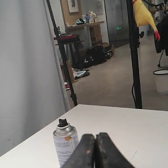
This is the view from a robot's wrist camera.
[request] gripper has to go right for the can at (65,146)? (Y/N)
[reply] N
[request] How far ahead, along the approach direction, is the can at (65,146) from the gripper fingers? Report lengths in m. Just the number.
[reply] 0.359
